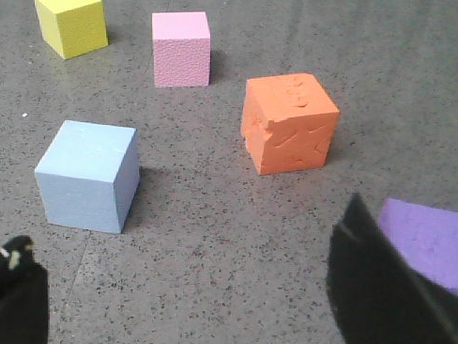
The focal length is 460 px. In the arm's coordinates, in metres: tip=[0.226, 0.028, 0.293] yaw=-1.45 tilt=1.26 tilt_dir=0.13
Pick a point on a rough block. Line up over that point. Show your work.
Rough block: at (180, 34)
Where the gripper would land: below the picture
Error right in the picture ≈ -0.003 m
Error up in the picture ≈ 0.373 m
Picture right, in the arm's axes = (cos(yaw), sin(yaw)) = (cos(-1.45), sin(-1.45)) = (0.121, -0.993)
Picture up, in the arm's axes = (-sin(yaw), cos(yaw)) = (0.993, 0.121)
Move = error right * picture right + error up * picture up = -0.003 * (0.121, -0.993) + 0.373 * (0.993, 0.121) = (0.370, 0.048) m
Goal = tip + move = (0.226, 0.028) + (0.370, 0.048) = (0.596, 0.076) m
Length of the move = sqrt(0.370^2 + 0.048^2) = 0.373 m
Lined up to begin with (within 0.02 m)? 0.373 >= 0.02, so no
